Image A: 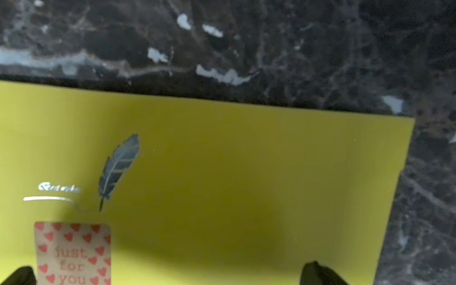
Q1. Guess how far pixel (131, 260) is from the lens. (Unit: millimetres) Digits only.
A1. 113

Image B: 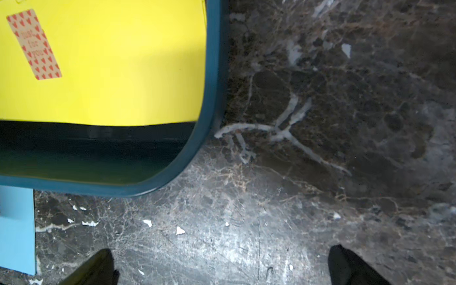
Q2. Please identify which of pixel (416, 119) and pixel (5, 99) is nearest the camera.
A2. pixel (416, 119)

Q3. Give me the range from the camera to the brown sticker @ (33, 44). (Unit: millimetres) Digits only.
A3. 129

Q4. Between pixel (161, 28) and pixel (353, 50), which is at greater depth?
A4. pixel (353, 50)

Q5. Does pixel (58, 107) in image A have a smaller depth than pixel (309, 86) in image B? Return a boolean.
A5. True

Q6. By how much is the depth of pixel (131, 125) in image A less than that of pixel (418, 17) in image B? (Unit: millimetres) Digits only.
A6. 27

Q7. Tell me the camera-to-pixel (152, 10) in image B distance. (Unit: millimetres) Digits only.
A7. 110

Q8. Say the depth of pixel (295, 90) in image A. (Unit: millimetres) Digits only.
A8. 107

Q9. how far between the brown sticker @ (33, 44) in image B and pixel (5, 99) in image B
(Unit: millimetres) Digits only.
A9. 55

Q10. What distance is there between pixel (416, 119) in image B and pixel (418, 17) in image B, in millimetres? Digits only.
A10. 54

